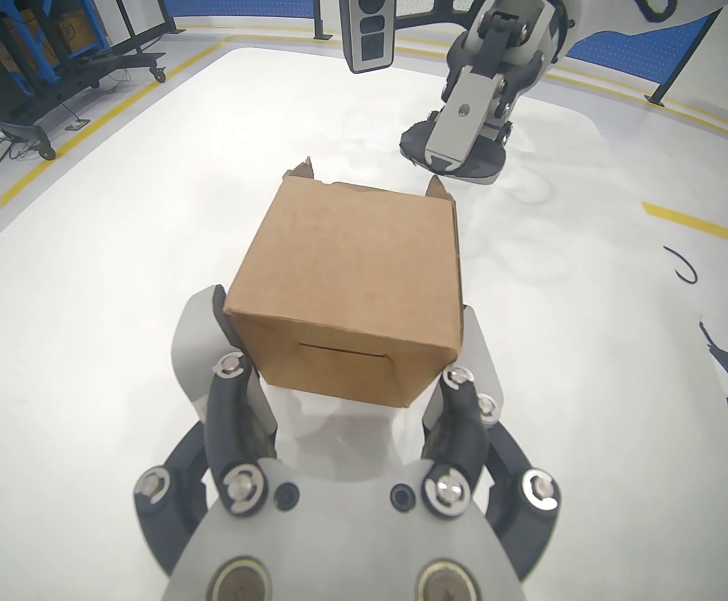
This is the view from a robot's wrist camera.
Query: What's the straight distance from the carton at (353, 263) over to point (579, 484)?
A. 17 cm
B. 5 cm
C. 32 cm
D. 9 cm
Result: A
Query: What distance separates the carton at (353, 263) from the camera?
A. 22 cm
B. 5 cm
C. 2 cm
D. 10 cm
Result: D
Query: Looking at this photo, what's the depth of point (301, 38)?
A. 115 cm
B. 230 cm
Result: B
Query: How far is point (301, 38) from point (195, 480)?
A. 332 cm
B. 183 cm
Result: A
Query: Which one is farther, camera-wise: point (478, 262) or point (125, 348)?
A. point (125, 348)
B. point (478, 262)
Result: B
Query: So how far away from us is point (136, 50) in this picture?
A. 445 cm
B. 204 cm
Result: B
